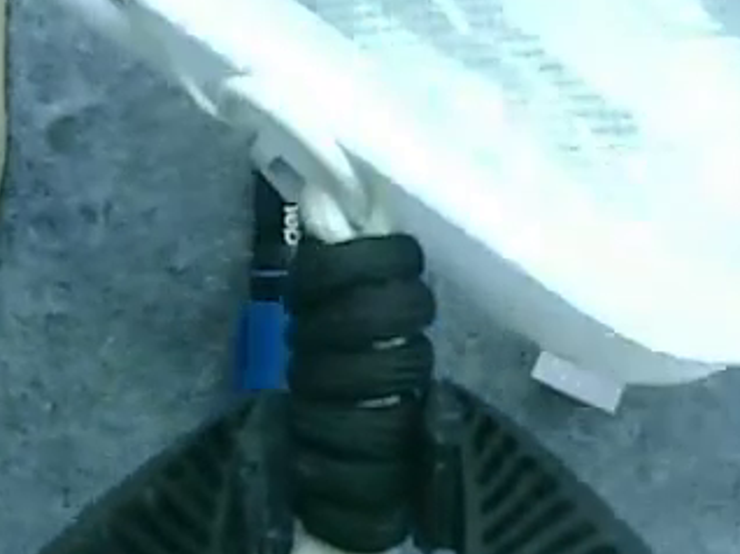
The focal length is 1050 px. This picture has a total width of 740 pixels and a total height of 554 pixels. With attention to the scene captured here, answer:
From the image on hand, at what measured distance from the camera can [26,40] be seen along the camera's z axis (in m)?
0.209

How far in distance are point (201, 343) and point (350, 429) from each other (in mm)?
87

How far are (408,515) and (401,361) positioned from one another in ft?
0.058

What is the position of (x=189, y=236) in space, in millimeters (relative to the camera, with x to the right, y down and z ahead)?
(-35, -8, 203)

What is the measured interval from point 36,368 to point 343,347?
0.105 meters

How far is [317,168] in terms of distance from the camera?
12.5cm

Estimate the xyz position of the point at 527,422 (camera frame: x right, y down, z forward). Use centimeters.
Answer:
(2.9, 2.7, 19.3)

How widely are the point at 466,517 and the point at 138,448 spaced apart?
113 millimetres

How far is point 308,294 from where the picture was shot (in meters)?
0.125

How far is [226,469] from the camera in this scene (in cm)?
11.5

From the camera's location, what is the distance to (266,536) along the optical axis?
11.7 centimetres

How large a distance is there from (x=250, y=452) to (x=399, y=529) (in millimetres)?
19

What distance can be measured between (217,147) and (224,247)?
19 mm

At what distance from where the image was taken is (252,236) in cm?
20.1

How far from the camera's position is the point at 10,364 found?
0.209 meters

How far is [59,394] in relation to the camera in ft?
0.680

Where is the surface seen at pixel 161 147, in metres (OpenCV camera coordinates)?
(-0.040, -0.025, 0.204)

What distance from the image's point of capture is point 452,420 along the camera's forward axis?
0.122 m
